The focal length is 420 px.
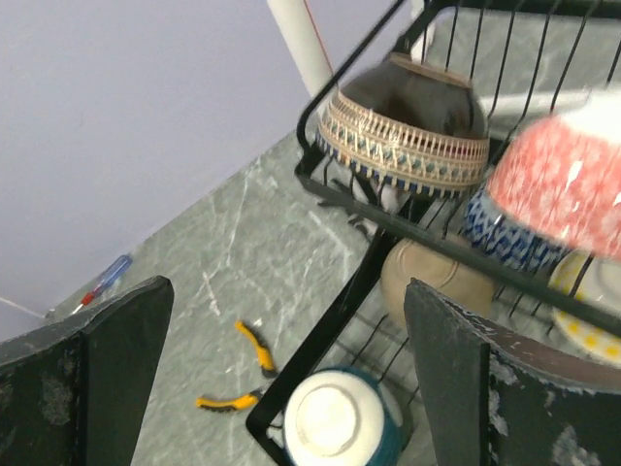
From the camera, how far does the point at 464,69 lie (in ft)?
2.066

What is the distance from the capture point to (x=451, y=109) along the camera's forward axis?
237 millimetres

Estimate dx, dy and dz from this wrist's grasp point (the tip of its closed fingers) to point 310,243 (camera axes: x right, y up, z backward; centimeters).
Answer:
(0.9, 0.4, -43.0)

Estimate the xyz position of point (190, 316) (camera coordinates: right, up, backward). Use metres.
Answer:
(-0.172, -0.119, -0.595)

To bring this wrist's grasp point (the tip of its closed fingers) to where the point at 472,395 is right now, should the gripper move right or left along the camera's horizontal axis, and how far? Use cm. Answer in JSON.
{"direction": "right", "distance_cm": 4.3}

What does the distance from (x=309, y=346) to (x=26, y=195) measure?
0.466m

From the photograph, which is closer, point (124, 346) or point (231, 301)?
point (124, 346)

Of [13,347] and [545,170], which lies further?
[545,170]

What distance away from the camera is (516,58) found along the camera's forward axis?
23.66 inches

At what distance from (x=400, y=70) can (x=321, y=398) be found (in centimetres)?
27.8

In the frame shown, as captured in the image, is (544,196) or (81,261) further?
(81,261)

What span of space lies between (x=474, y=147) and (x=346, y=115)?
0.076 meters

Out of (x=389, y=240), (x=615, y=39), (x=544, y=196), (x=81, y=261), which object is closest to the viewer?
(x=544, y=196)

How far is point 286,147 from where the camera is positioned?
0.696m

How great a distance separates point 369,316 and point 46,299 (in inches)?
22.90

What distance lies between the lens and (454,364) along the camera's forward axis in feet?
0.329

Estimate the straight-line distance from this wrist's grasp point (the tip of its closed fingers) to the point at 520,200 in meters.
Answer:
0.131

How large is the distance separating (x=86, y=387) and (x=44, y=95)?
0.551m

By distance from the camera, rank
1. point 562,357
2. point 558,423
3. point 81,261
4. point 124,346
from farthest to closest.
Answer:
point 81,261, point 124,346, point 562,357, point 558,423

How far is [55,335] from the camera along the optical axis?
0.293 feet

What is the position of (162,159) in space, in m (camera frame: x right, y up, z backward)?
(-0.230, 0.114, -0.646)

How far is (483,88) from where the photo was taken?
598 mm

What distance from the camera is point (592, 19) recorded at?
0.285m

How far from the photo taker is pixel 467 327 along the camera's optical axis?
0.318 feet

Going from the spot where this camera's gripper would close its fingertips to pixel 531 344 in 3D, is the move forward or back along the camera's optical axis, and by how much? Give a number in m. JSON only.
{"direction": "back", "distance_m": 0.059}

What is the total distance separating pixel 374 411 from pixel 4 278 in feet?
2.054

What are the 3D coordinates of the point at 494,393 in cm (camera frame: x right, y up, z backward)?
(3.5, -3.0, -7.9)
